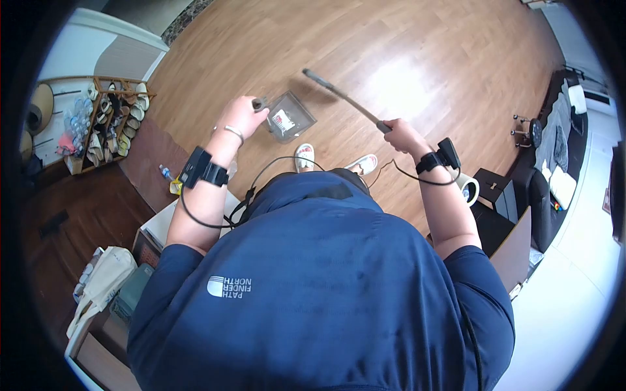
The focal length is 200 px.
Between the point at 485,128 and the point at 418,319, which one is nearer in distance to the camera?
the point at 418,319

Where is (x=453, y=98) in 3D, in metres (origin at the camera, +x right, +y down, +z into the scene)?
(1.110, -0.787, 1.284)

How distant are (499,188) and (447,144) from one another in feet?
4.961

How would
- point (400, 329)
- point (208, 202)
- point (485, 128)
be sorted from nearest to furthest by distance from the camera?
1. point (400, 329)
2. point (208, 202)
3. point (485, 128)

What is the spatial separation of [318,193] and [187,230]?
23.7 cm

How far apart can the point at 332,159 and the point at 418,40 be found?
1.232m

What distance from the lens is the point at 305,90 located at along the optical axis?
1.167 meters

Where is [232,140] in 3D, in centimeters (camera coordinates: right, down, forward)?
(-16.5, -9.6, 33.7)

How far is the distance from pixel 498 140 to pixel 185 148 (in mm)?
2931

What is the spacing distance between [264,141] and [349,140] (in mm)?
578

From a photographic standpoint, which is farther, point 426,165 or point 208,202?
point 426,165

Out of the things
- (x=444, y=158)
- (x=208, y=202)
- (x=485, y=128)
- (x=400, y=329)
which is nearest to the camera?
(x=400, y=329)

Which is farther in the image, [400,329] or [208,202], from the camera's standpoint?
[208,202]

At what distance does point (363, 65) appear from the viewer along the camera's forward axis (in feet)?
3.898

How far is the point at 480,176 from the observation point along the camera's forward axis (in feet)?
4.720

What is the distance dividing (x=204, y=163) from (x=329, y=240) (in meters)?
0.239

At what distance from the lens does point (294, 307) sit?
15.3 centimetres

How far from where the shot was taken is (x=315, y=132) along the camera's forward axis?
1.293 m

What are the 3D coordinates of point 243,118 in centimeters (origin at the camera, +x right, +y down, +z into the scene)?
(-15.1, -14.1, 34.4)

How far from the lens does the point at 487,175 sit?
1433mm

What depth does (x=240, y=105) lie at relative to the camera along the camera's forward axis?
1.117 feet

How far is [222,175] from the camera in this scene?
334 millimetres

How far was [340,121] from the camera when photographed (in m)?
1.278
